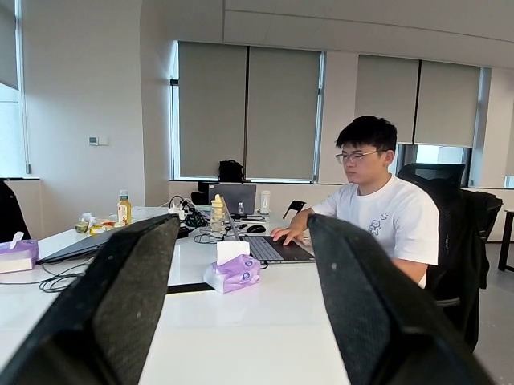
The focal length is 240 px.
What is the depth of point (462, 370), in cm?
4.2
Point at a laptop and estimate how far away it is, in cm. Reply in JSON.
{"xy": [268, 252], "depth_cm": 87.1}
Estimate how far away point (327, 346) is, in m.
0.406
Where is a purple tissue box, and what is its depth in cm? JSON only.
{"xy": [20, 258], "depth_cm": 65.0}
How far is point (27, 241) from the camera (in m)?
0.720
